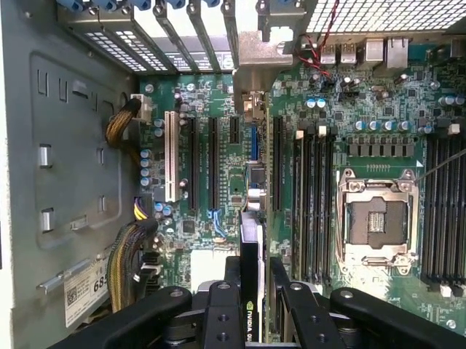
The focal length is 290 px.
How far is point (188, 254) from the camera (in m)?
0.288
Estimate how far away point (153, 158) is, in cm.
28.1
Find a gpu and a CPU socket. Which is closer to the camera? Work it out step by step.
Gpu: pixel (249, 232), depth ≈ 15.5 cm
CPU socket: pixel (376, 222), depth ≈ 27.3 cm
Comparison: 15.5 < 27.3
Answer: gpu
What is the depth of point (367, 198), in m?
0.268
